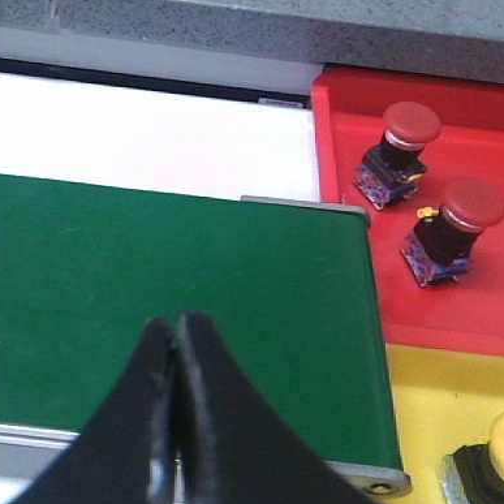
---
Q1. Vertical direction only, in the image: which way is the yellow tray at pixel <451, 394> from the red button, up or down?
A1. Down

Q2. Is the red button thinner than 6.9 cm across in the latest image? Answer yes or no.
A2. Yes

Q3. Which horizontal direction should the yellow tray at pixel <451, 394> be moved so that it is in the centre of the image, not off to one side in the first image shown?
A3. Left

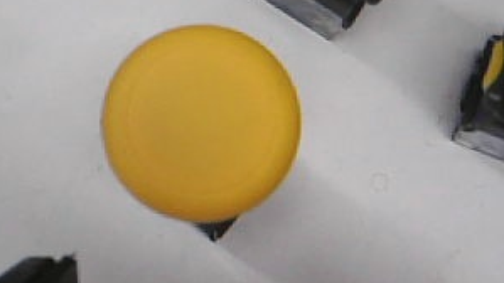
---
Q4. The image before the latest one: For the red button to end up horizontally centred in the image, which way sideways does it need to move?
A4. Left

